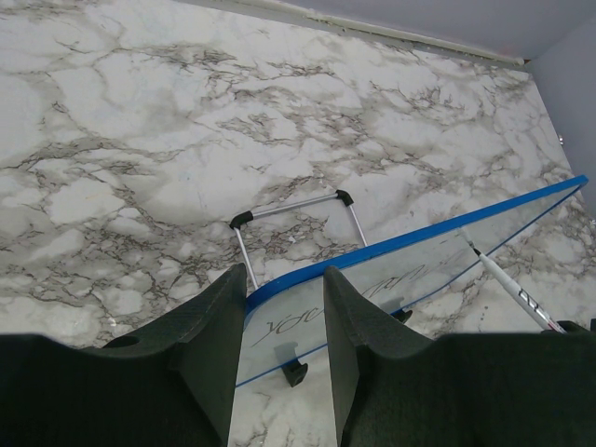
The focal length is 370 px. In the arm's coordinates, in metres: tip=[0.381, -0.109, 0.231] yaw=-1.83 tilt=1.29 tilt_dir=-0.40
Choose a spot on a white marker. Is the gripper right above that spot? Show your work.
White marker: at (514, 289)
Spot straight below the gripper: (282, 275)
Gap right in the picture ≈ 0.208 m
Gap up in the picture ≈ 0.022 m (as if seen from straight overhead; perspective puts the point's pixel below the landing spot)
Picture right, in the arm's axes = (cos(yaw), sin(yaw)) = (cos(-1.83), sin(-1.83)) = (-0.256, -0.967)
Picture up, in the arm's axes = (-sin(yaw), cos(yaw)) = (0.967, -0.256)
Move = gap right × picture right + gap up × picture up = 0.208 × (-0.256, -0.967) + 0.022 × (0.967, -0.256) = (-0.032, -0.207) m
Target = tip + move = (0.381, -0.109) + (-0.032, -0.207) = (0.349, -0.316) m
Length of the move = √((-0.032)² + (-0.207)²) = 0.209 m
Lined up (within 0.02 m)? 0.209 ≥ 0.02, so no
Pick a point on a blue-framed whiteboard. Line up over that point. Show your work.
Blue-framed whiteboard: at (276, 320)
Spot straight below the gripper: (282, 275)
Gap right in the picture ≈ 0.014 m
Gap up in the picture ≈ -0.012 m
Picture right, in the arm's axes = (cos(yaw), sin(yaw)) = (cos(-1.83), sin(-1.83)) = (-0.256, -0.967)
Picture up, in the arm's axes = (-sin(yaw), cos(yaw)) = (0.967, -0.256)
Move = gap right × picture right + gap up × picture up = 0.014 × (-0.256, -0.967) + (-0.012) × (0.967, -0.256) = (-0.015, -0.010) m
Target = tip + move = (0.381, -0.109) + (-0.015, -0.010) = (0.366, -0.119) m
Length of the move = √((-0.015)² + (-0.010)²) = 0.018 m
Already lined up (within 0.02 m)? 0.018 < 0.02, so yes
